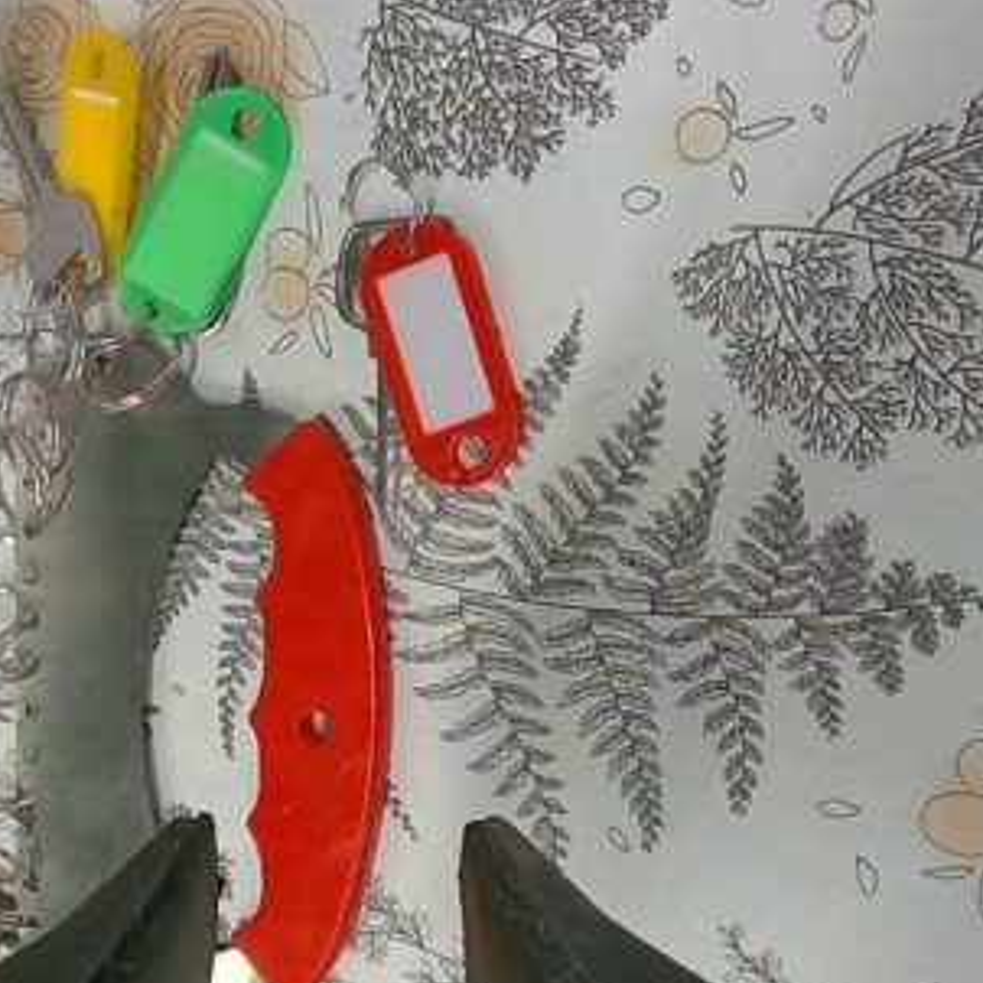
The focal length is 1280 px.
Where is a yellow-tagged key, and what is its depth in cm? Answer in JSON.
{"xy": [99, 83], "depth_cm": 24.5}
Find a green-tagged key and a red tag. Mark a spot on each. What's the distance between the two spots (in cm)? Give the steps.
Green-tagged key: at (222, 174), depth ~ 24.3 cm
Red tag: at (424, 288), depth ~ 23.2 cm
Difference across the image ~ 4.6 cm
Depth difference = 24.3 - 23.2 = 1.1 cm
Straight-line distance = sqrt(difference across the image**2 + depth difference**2) = sqrt(4.6**2 + 1.1**2) = 4.7 cm
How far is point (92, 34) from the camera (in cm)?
24.5
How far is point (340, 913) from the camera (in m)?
0.257
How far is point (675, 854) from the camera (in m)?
0.230
